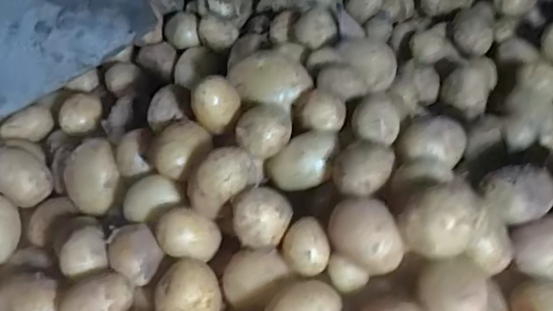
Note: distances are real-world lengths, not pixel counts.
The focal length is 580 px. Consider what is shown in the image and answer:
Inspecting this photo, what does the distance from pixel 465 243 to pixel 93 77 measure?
0.389 meters

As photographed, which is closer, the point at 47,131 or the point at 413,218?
the point at 413,218

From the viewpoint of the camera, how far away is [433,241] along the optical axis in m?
0.320

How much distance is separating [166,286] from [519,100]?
0.346 m

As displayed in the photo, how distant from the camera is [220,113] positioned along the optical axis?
0.393m

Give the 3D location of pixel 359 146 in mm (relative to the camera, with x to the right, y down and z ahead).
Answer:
(52, -5, 370)

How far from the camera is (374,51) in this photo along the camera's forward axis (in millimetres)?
447

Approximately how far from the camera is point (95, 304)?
0.364 m

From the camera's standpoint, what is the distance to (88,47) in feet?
1.727

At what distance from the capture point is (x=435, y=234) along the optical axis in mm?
317

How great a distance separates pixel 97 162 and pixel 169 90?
0.258ft

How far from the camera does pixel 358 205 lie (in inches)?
13.52

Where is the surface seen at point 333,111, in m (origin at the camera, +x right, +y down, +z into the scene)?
(0.039, -0.030, 0.408)

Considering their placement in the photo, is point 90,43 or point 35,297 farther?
point 90,43

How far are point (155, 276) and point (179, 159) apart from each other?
78 millimetres

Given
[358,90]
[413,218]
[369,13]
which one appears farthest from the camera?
[369,13]

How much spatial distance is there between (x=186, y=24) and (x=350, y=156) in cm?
26.1

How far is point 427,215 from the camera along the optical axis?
1.041 feet

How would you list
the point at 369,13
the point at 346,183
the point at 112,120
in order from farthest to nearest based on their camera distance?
1. the point at 369,13
2. the point at 112,120
3. the point at 346,183

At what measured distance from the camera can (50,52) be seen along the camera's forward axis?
527 mm

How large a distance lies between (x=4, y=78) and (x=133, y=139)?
0.181 m

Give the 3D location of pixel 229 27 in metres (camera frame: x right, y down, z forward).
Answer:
(-0.043, -0.116, 0.527)
